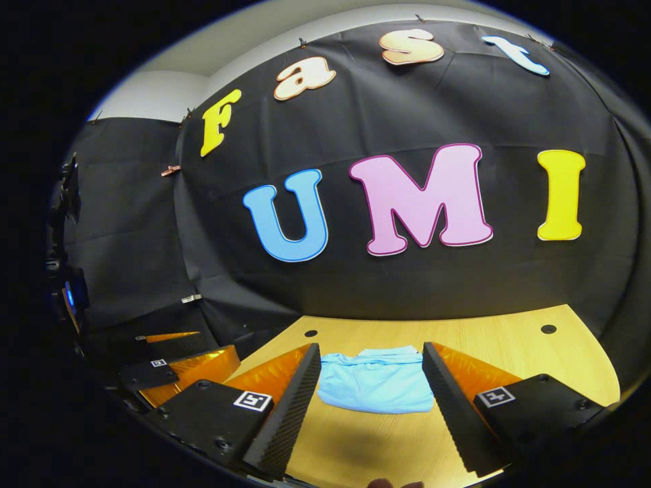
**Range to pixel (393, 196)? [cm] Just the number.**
54.5

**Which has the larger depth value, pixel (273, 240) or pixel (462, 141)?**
pixel (273, 240)

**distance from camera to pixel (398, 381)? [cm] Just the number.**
39.5

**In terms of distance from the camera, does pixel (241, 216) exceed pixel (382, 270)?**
Yes

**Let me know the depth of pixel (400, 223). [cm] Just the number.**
56.0

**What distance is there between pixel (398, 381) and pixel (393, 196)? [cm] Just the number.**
53.3

